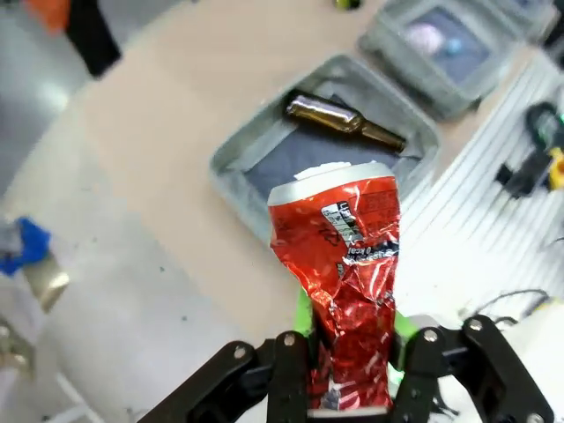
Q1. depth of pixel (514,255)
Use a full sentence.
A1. The z-distance from the camera to pixel (514,255) is 22.9 in.

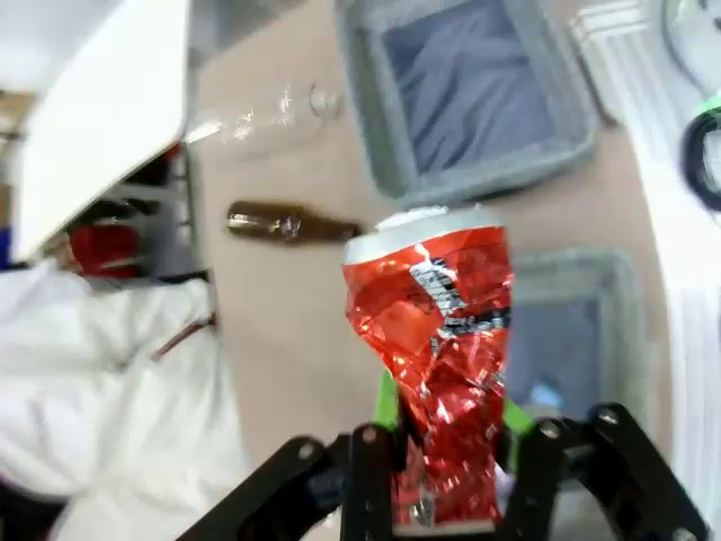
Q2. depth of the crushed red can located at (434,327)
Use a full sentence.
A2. The z-distance from the camera to the crushed red can located at (434,327) is 4.4 in.

